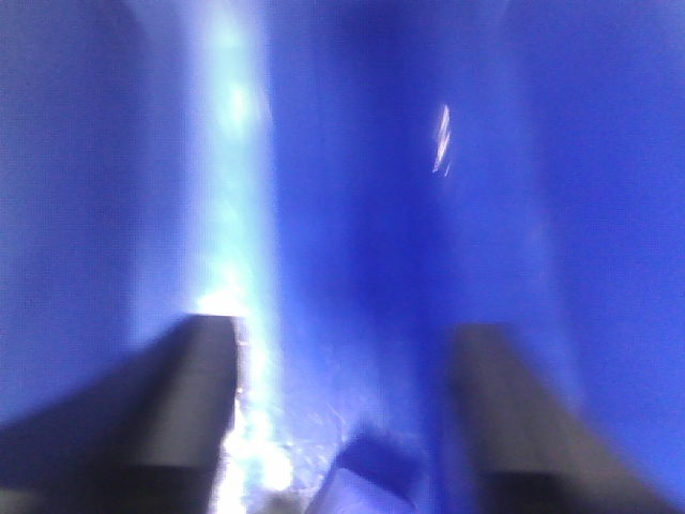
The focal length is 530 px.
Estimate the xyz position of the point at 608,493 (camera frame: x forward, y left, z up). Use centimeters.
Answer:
(6.4, -3.3, -3.1)

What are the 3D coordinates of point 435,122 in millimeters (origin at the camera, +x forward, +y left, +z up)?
(413, -82, 87)

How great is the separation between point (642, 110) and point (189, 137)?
0.988 feet

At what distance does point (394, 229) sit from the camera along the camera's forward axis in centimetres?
38.1

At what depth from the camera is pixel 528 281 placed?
1.207ft

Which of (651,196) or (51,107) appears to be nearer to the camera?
(651,196)

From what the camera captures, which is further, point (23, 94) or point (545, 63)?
point (545, 63)

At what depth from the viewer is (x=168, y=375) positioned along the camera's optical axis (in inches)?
3.49

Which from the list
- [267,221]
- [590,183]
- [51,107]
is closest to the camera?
[51,107]

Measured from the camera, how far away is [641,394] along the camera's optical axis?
28.3cm

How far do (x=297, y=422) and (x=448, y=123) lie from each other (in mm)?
246

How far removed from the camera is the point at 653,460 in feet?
0.895

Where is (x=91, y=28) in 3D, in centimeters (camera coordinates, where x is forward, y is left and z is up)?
(34.9, 15.6, 13.5)

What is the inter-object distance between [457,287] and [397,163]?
0.340 feet

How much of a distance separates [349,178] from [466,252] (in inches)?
3.96

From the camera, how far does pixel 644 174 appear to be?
272 mm

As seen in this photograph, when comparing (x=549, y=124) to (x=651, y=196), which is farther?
(x=549, y=124)

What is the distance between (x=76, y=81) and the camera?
1.073 feet

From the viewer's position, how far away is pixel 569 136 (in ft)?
1.127

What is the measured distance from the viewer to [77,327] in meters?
0.306

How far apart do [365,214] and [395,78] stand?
0.122 metres

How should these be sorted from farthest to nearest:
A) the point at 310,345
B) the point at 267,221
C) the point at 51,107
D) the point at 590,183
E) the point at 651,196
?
the point at 267,221 > the point at 310,345 > the point at 590,183 > the point at 51,107 > the point at 651,196

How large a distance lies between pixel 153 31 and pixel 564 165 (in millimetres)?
318
